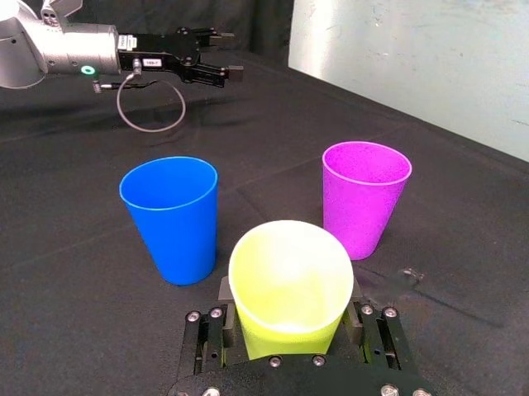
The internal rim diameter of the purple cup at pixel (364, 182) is 6.2 centimeters.
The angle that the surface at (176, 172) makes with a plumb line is 9°.
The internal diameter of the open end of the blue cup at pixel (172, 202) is 5.9 centimeters.
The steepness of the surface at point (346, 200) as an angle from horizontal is 82°.
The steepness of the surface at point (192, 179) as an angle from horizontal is 83°.
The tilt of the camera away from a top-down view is 54°.
